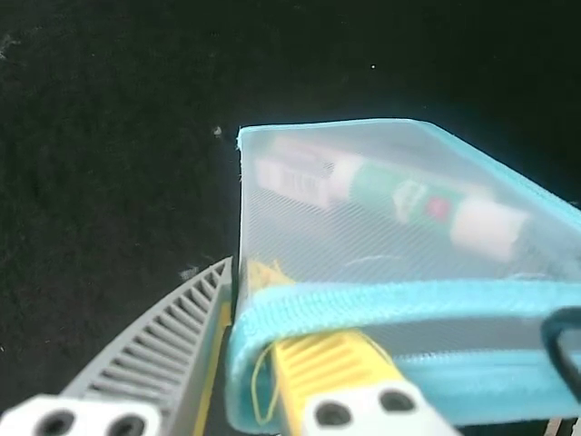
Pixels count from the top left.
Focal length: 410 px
Can you tell how far pixel x=381, y=65 is from the camera (mm)?
Answer: Roughly 292 millimeters from the viewpoint.
what depth is pixel x=19, y=375 at
I need it in mm.
Answer: Pixel x=19, y=375 sits about 298 millimeters away.
Which is at a greater distance from the camera, pixel x=227, y=151 or pixel x=444, y=334?
Answer: Pixel x=227, y=151 is deeper.
How far does pixel x=508, y=165 lie from the point of view of this shot (mm)?
Answer: I'd estimate 286 millimeters.
Quick one: depth of pixel x=204, y=190 (mm)?
Answer: It's roughly 295 millimeters from the lens.
Estimate depth: pixel x=113, y=107. I need it in mm.
Answer: Approximately 301 millimeters.
Roughly how far is pixel x=113, y=107 from pixel x=381, y=65 in the actual scene (mm)?
Answer: Around 195 millimeters, point to point.
